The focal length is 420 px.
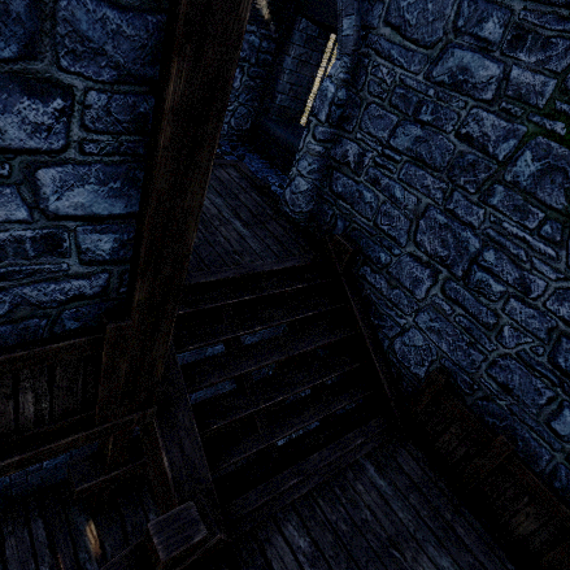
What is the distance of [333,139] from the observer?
19.3 feet

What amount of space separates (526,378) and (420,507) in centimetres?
186

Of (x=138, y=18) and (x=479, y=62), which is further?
(x=479, y=62)

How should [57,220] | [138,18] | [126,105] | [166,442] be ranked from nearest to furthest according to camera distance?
1. [138,18]
2. [126,105]
3. [57,220]
4. [166,442]

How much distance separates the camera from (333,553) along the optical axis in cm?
417

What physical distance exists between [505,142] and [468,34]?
4.07 feet

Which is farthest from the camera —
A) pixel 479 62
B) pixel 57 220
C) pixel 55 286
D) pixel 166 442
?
pixel 479 62

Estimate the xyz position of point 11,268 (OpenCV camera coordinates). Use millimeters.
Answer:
(-1441, -99, 2182)

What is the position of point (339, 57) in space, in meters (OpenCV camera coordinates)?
(0.74, -3.11, 5.44)

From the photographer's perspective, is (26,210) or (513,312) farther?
(513,312)

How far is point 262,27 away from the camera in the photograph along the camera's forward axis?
24.7ft

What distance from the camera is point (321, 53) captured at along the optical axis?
754 centimetres

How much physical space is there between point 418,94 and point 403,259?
2.01 meters

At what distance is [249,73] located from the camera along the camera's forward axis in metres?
8.00

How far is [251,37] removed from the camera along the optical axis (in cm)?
752

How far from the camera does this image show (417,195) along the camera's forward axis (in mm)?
5036

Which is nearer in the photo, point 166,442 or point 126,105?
point 126,105

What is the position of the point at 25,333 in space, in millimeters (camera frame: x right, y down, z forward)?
(-1556, 275, 2514)

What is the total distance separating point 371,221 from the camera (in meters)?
5.63

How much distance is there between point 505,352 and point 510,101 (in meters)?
2.62

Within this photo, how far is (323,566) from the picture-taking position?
13.3 feet

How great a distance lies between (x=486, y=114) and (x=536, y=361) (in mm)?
2617

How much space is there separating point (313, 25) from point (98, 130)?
6.84 metres
